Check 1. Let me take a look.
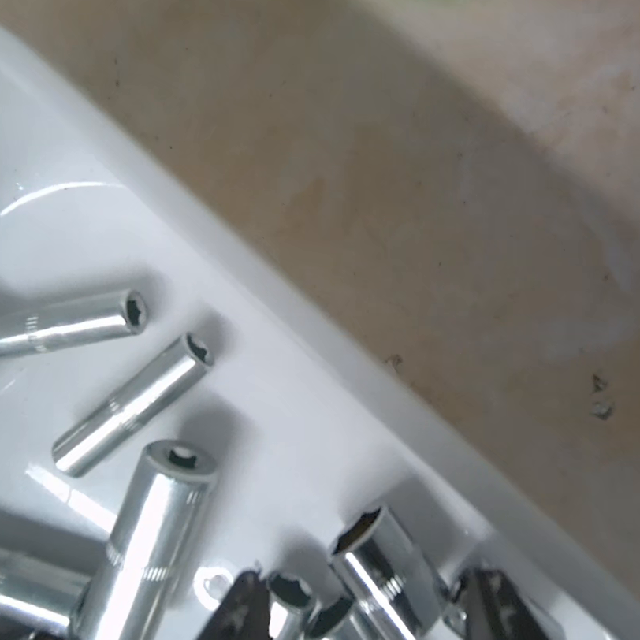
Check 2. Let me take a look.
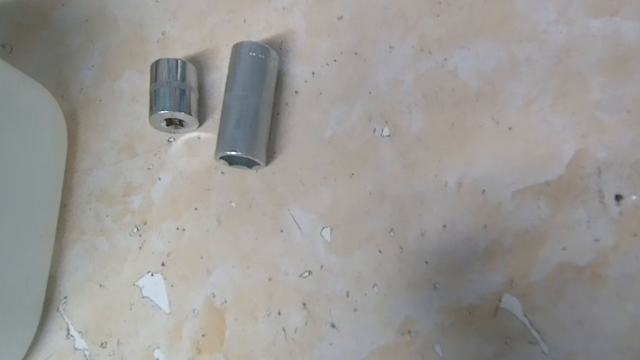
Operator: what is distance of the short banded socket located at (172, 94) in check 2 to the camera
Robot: 18 cm
